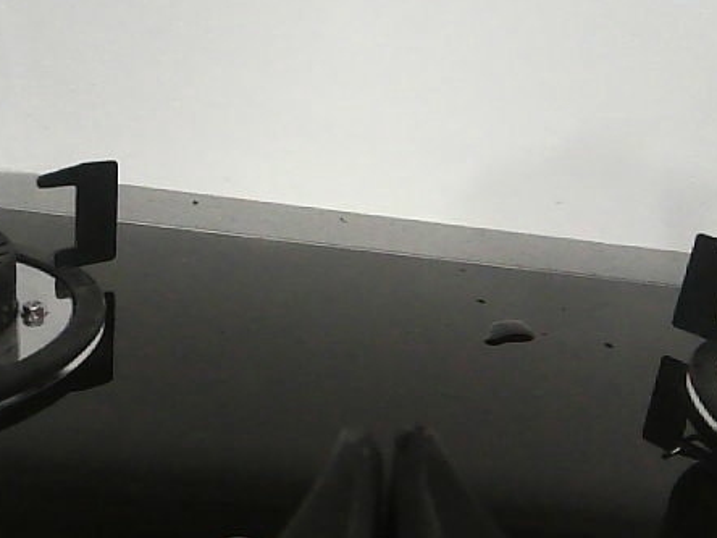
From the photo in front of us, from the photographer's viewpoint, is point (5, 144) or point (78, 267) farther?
point (5, 144)

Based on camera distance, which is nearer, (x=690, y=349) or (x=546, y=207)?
(x=690, y=349)

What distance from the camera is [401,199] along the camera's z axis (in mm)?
569

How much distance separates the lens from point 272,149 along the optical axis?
557 mm

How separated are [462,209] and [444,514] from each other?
500 millimetres

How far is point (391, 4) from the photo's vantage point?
521 mm

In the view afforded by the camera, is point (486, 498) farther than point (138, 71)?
No

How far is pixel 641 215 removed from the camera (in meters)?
0.569

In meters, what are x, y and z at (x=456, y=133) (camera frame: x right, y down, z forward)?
(0.068, -0.095, 0.551)

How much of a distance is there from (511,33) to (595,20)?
0.183 ft

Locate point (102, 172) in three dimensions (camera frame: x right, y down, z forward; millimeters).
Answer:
(-118, -45, 375)

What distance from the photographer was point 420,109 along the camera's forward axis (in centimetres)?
54.6

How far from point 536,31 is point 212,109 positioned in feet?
0.738

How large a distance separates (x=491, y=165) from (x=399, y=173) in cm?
6.5

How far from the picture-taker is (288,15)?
0.524 metres

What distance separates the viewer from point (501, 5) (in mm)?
521

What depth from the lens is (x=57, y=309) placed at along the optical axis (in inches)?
14.19

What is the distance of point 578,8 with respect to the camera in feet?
1.708

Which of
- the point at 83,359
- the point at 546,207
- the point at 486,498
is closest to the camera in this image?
the point at 486,498

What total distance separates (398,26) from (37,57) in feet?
0.781

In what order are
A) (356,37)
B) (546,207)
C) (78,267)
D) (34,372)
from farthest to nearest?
(546,207) > (356,37) > (78,267) > (34,372)

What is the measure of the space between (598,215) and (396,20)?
200 mm

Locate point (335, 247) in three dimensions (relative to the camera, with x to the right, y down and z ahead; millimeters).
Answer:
(-15, -13, 495)
